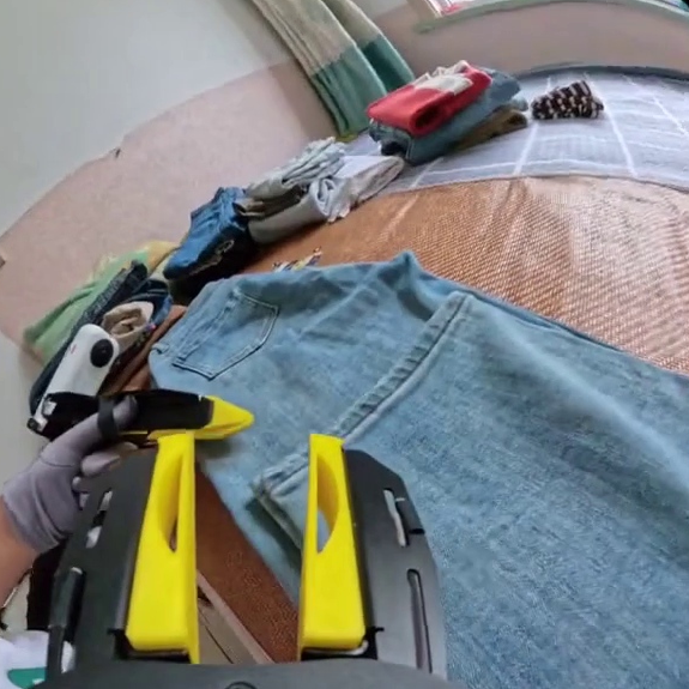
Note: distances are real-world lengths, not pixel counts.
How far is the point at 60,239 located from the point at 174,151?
2.670 ft

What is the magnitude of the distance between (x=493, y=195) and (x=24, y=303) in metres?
1.904

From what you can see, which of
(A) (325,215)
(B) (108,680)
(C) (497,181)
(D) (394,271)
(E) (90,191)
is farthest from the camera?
(E) (90,191)

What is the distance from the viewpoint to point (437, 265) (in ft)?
1.896

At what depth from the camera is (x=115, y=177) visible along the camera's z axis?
59.15 inches

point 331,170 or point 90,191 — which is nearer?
point 331,170

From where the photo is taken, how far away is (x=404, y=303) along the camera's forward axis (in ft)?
1.580

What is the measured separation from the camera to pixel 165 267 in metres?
1.118

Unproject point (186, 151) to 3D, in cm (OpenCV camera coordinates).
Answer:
(-83.3, -119.7, 176.1)

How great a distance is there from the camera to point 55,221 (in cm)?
129.9

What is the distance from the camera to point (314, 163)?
103.1 centimetres

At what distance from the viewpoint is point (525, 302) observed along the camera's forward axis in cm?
42.8

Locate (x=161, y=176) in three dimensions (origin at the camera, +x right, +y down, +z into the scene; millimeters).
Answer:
(-944, -1011, 1671)

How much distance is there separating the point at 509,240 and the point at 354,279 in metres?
0.274

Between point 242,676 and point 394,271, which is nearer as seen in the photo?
point 242,676

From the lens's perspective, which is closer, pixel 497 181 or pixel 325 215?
pixel 497 181

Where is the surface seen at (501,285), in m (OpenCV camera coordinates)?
(0.222, -0.092, 0.474)

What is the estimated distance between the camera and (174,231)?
1.732 meters

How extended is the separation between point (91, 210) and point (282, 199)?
118.0 cm

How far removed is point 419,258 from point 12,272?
5.882 ft

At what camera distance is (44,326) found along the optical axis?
1208 mm

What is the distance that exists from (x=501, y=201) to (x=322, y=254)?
417mm

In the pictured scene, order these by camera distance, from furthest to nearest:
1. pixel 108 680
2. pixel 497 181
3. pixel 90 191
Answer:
pixel 90 191 > pixel 497 181 > pixel 108 680
